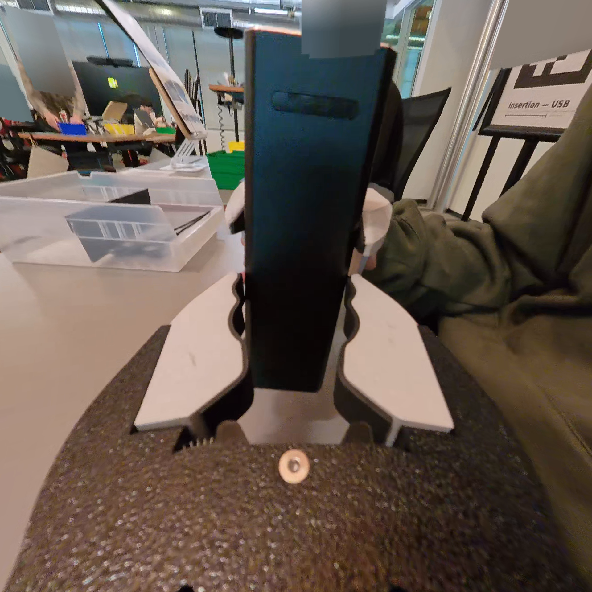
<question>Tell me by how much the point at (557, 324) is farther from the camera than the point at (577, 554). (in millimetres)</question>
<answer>It's 87 millimetres farther away.</answer>
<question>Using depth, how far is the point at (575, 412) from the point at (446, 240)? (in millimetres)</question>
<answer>Close to 177 millimetres.</answer>
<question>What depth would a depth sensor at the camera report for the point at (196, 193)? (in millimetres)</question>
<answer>It's about 500 millimetres away.</answer>
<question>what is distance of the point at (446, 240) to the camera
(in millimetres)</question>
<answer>Its depth is about 274 millimetres.</answer>
